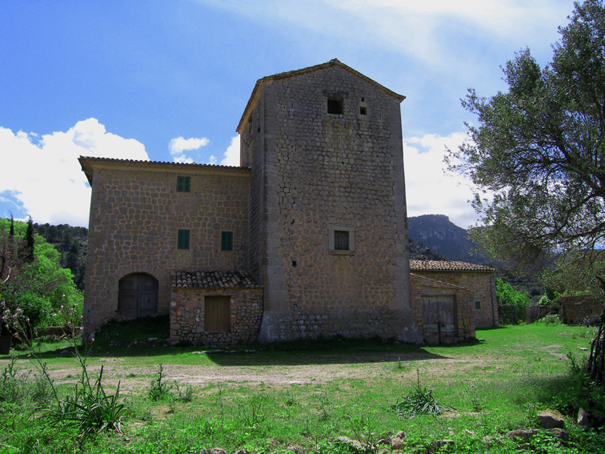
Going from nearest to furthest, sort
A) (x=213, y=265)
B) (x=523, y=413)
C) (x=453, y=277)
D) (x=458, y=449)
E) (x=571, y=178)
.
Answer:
(x=458, y=449) < (x=523, y=413) < (x=571, y=178) < (x=213, y=265) < (x=453, y=277)

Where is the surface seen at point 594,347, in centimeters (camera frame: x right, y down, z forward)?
(535, 220, 794)

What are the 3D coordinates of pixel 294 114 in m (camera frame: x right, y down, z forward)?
(-0.32, -4.80, 18.45)

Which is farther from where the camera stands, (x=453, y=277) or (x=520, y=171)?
(x=453, y=277)

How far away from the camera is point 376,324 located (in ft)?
58.9

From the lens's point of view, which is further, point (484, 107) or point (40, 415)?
point (484, 107)

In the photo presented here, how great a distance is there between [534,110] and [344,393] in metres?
7.46

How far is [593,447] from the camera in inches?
206

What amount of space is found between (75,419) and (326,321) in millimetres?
12303

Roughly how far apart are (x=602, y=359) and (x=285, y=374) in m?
6.75

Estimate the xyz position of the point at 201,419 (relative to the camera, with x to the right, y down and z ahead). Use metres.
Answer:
(-1.41, 2.68, 6.03)

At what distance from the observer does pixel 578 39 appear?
9.56 metres

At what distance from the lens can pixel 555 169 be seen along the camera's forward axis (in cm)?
1002

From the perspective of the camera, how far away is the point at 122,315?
18078 mm

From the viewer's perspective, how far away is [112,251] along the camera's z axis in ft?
59.4

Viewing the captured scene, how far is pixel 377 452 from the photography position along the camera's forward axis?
516cm

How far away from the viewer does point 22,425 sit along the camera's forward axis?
546 cm

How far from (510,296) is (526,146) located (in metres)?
35.3

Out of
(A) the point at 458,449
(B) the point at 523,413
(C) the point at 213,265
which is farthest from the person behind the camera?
(C) the point at 213,265

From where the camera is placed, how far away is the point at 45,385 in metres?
6.87

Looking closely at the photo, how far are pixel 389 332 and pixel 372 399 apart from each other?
10.7 metres

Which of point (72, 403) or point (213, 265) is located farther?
point (213, 265)

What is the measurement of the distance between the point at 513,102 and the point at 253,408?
9.18 metres
